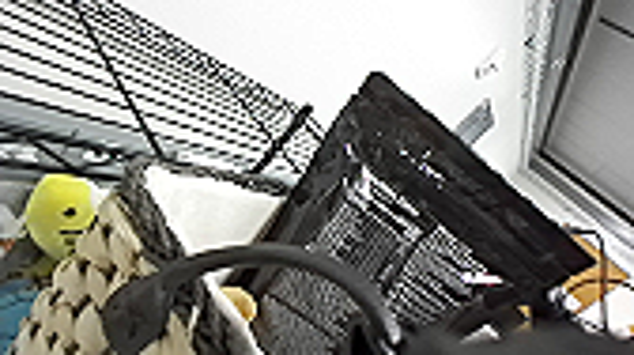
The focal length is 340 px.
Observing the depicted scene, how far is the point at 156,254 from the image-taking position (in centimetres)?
17.5
